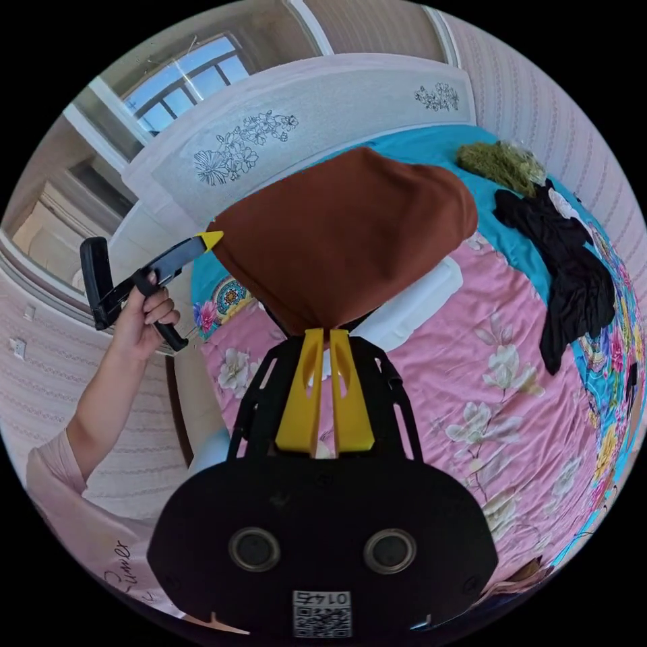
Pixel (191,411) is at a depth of 105.6 cm.
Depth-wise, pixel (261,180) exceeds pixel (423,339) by 23.8 cm.
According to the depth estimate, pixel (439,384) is 27.4 cm from the camera.
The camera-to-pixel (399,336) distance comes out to 28.4 cm.
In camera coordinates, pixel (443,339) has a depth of 29.0 cm.
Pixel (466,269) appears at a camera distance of 30.5 cm.
